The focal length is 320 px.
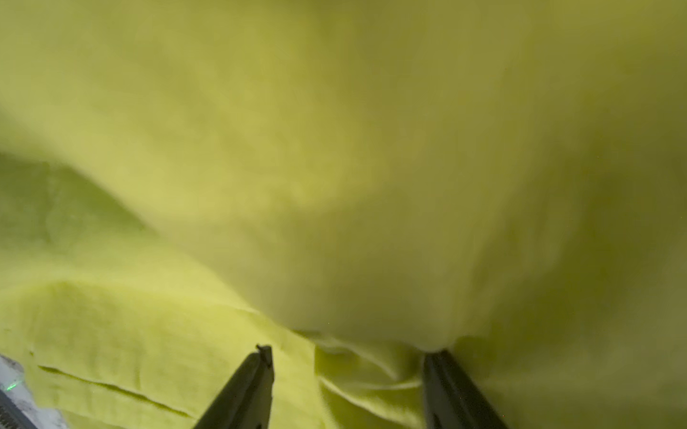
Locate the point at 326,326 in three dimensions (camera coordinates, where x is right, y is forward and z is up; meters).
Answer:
(-0.005, 0.097, -0.031)

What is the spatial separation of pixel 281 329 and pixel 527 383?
7.0 cm

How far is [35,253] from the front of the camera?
10.8 centimetres

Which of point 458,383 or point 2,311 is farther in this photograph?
point 2,311

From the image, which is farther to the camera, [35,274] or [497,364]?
[35,274]

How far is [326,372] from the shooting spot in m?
0.10

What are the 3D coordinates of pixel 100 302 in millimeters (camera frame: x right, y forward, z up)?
(-92, 122, -31)

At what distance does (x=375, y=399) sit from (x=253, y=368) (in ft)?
0.12

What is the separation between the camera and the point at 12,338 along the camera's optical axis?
0.441 feet

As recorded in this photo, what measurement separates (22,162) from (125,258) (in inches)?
2.03

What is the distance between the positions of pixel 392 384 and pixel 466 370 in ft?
0.07

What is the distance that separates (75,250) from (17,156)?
40 mm

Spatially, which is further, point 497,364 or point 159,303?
point 159,303

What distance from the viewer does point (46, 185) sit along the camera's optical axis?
107 millimetres

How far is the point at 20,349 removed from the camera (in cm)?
13.5

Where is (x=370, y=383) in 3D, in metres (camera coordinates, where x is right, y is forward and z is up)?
(0.008, 0.096, -0.045)

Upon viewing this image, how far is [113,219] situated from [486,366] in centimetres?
11.7

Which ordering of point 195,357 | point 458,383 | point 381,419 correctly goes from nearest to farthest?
point 458,383, point 381,419, point 195,357

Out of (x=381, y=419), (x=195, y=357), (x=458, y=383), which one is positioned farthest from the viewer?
(x=195, y=357)

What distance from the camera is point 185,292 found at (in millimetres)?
112

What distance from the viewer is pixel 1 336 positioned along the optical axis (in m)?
0.14

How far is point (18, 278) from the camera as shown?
0.12 meters

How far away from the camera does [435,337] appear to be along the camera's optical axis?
0.09 meters
